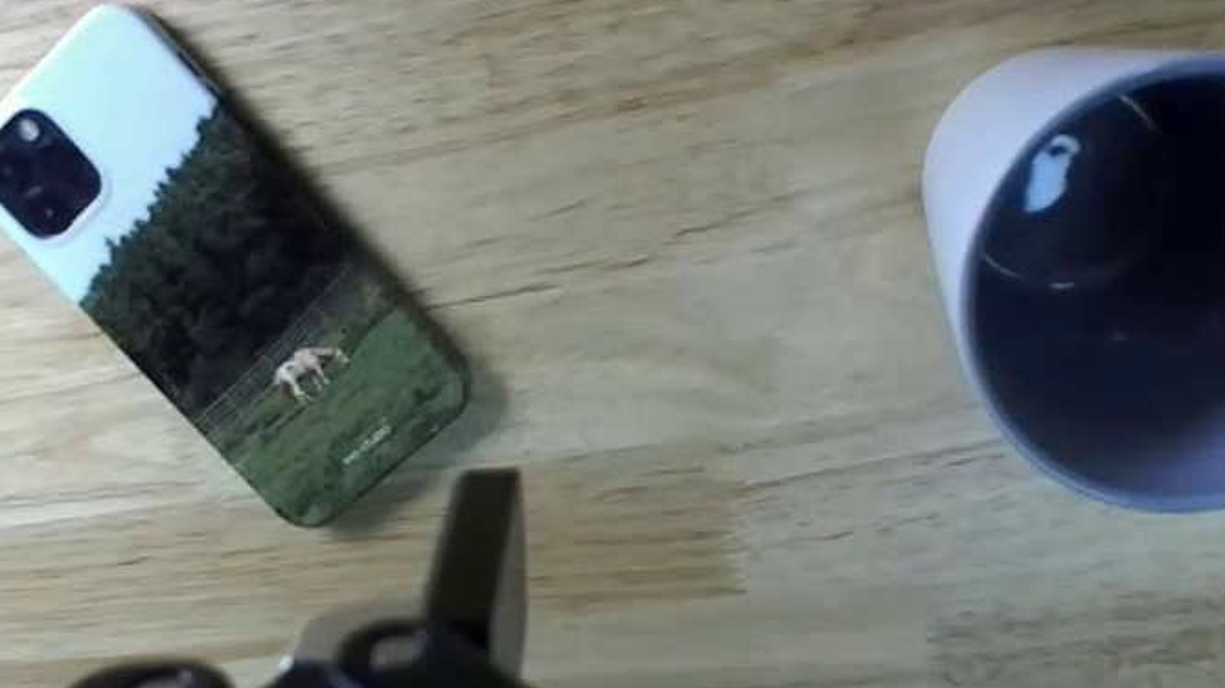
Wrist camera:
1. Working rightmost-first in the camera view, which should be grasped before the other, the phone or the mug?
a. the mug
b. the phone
a
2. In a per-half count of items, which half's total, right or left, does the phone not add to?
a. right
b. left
a
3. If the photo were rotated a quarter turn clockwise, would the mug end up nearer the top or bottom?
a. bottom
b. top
a
